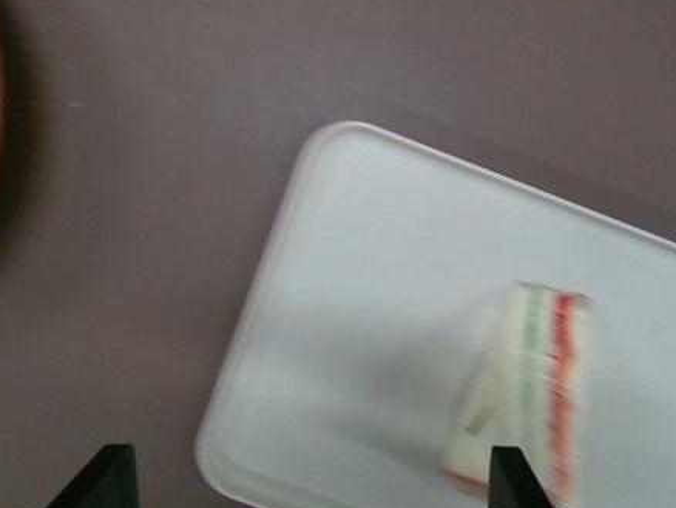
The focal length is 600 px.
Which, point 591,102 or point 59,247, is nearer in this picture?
point 591,102

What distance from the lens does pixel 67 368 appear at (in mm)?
416

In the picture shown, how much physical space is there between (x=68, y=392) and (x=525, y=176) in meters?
0.342

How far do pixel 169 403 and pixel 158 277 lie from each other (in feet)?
0.287

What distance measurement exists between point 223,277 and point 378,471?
0.169 metres

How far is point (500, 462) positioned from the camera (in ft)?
0.443

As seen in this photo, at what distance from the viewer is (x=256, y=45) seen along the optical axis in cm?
39.2

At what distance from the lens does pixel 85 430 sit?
418 millimetres

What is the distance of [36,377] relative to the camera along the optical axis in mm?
418

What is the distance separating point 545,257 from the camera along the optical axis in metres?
0.386

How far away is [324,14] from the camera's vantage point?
0.387 meters

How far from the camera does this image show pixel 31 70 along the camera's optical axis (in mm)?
402

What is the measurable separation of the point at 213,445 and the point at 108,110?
0.235 m

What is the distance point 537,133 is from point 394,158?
94 millimetres

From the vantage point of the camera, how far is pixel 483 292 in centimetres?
39.1

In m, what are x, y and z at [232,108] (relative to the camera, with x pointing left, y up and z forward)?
(0.069, 0.095, 0.396)

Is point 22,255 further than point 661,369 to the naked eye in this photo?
Yes

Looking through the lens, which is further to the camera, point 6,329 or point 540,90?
point 6,329

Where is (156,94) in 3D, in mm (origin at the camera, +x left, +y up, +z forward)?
(119, 104, 398)

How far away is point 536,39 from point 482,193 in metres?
0.104

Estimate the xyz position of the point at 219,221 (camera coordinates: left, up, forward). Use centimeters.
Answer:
(7.8, 2.1, 40.1)
